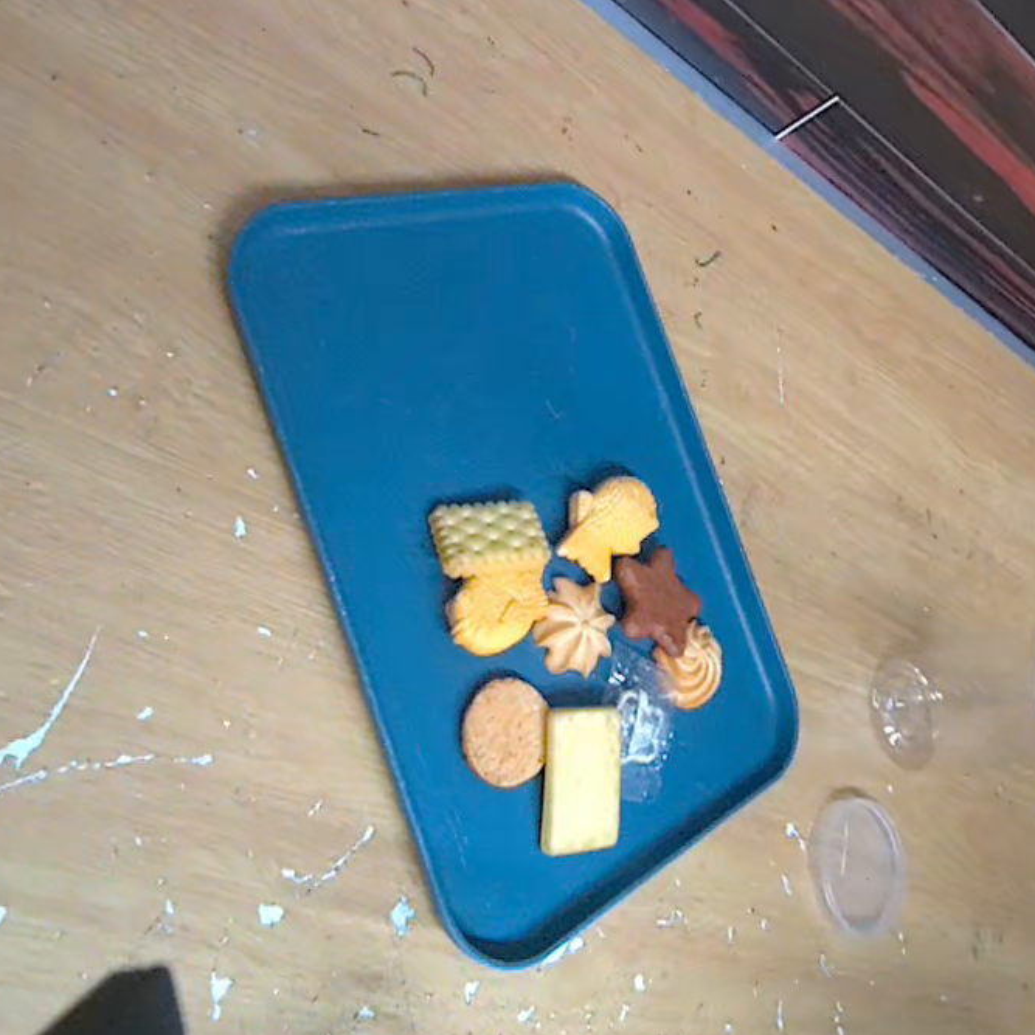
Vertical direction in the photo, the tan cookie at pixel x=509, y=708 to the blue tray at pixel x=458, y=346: up.
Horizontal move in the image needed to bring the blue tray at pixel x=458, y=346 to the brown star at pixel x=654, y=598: right.
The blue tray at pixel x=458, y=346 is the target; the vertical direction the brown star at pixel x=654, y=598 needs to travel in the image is up.
